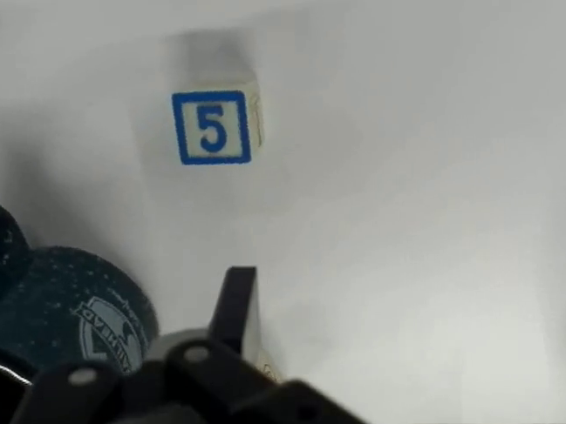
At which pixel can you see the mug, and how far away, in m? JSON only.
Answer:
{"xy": [51, 310], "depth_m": 0.270}

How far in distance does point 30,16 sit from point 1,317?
0.129 m

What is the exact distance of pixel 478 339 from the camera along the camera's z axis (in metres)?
0.307

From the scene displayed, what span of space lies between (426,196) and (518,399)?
11.8cm

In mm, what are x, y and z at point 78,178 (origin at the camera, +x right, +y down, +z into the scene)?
(-96, -16, 307)

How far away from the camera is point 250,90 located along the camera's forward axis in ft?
0.879

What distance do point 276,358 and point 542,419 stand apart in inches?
5.40

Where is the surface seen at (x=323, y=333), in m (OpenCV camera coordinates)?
(0.020, 0.060, 0.318)

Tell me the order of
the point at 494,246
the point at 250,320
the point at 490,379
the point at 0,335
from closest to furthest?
the point at 250,320, the point at 0,335, the point at 494,246, the point at 490,379

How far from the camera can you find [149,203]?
30.7 cm

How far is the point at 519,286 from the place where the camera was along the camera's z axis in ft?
0.963

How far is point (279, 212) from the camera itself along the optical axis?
298mm

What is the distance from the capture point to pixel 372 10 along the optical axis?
0.851 ft

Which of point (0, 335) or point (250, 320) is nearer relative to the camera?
point (250, 320)

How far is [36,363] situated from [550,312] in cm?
22.3

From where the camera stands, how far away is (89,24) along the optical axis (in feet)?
0.917

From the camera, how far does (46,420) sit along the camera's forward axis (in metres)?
0.099

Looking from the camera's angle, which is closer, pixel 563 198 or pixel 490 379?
pixel 563 198
